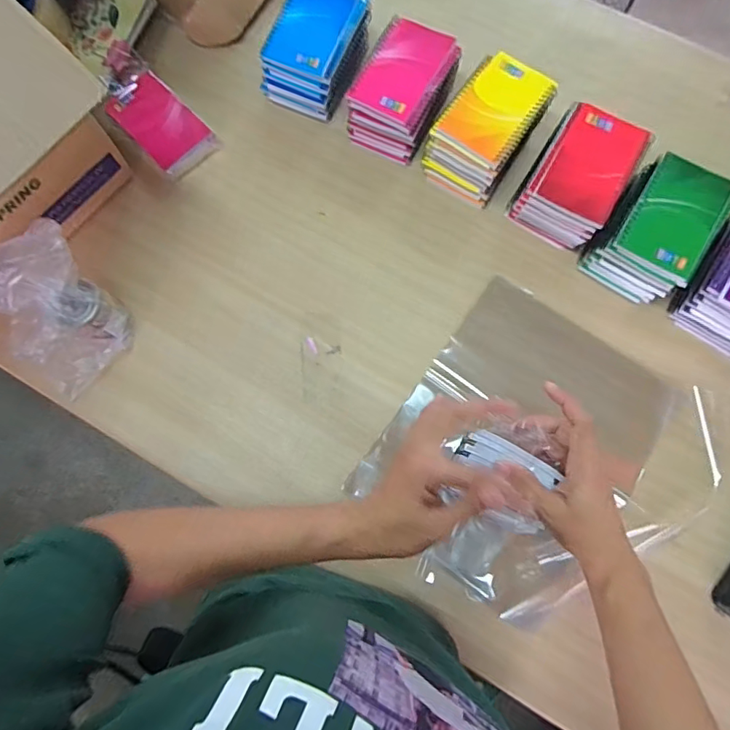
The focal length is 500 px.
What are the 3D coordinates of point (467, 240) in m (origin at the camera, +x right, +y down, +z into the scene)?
(0.133, -0.163, 0.664)

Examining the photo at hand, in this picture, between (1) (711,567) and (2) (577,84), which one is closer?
(1) (711,567)

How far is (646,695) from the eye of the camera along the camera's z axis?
37.9 cm

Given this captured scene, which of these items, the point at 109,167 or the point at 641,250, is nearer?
the point at 641,250

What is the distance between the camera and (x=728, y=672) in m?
0.581

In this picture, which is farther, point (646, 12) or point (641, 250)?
point (646, 12)

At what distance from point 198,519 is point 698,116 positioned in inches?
32.21

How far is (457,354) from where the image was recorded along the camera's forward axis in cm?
61.7

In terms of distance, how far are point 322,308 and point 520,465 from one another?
0.312m

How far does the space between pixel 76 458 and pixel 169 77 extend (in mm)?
1282

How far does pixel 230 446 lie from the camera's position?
605mm

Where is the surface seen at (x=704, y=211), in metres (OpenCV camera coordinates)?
(0.376, -0.171, 0.577)

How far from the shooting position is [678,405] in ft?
2.072

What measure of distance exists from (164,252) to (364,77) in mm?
346

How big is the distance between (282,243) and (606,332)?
43.6cm

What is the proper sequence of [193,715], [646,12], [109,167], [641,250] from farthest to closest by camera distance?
[646,12], [109,167], [641,250], [193,715]

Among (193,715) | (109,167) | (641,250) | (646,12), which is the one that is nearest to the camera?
(193,715)

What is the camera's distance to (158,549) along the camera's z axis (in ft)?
1.240

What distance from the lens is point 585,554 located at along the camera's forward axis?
42.4cm

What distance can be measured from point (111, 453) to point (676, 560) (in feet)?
5.135

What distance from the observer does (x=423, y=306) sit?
2.127 feet

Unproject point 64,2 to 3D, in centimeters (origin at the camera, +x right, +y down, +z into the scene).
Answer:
(-44.6, -53.7, 71.6)

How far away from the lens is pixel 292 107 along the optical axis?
2.307 ft
